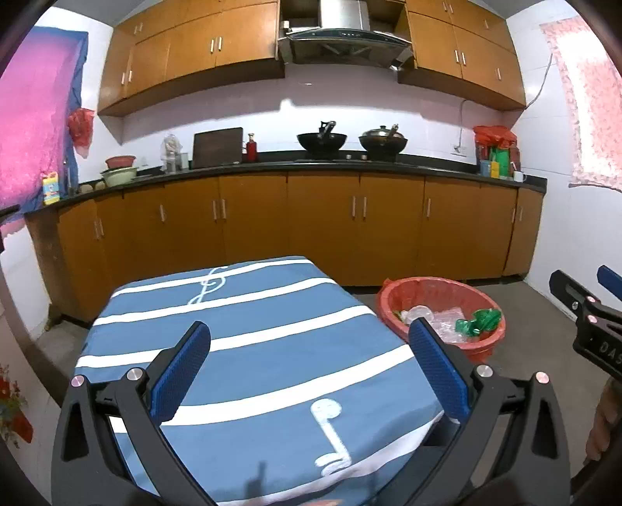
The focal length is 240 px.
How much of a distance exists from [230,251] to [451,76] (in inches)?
74.15

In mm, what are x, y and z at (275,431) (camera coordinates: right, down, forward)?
(-38, 193, 206)

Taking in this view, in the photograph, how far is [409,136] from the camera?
1.58 metres

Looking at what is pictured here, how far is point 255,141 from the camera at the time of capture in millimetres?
1626

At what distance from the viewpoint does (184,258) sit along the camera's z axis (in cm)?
135.0

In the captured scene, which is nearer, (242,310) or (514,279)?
(242,310)

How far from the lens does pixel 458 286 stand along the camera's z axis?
20.06 inches

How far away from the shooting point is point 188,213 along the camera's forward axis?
1253 mm

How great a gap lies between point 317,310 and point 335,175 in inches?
35.80

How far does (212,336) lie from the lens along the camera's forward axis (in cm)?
35.7

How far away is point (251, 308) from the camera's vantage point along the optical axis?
1.453 ft

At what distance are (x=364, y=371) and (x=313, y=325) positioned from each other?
0.13 m

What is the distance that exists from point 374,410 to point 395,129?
1.24m

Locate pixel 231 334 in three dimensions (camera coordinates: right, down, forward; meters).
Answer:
(-0.130, 0.135, 0.367)

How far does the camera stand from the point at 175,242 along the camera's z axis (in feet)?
4.32

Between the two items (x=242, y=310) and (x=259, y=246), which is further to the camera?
(x=259, y=246)

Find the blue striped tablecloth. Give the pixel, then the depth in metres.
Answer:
[272,350], 0.337 metres
